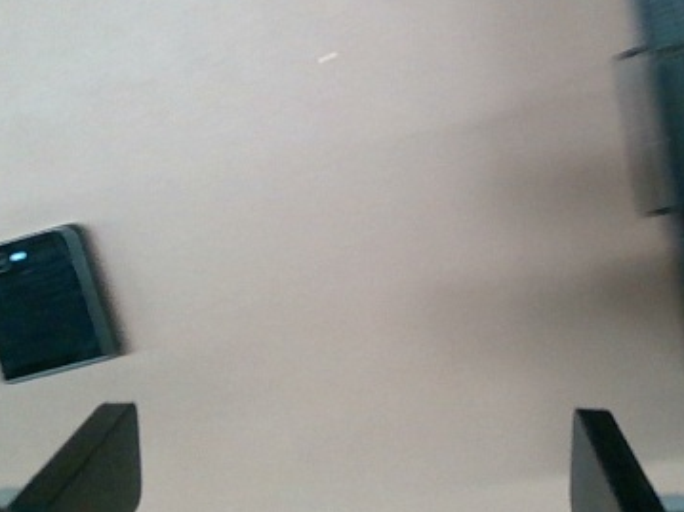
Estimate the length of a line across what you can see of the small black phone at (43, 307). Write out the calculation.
Physical size ≈ 8.5 cm
Endpoints: (20, 238), (64, 370)
Apparent size = √((64 - 20)² + (370 - 238)²) = 139 px
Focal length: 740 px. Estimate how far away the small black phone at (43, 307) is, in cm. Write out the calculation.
Depth = focal length × physical size / apparent size = 740 × 8.5 / 139 = 45.3 cm
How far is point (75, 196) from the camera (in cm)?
43.8
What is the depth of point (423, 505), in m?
0.441
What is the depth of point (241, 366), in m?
0.441
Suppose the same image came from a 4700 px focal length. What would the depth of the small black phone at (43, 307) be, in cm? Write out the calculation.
Depth = focal length × physical size / apparent size = 4700 × 8.5 / 139 = 287.4 cm
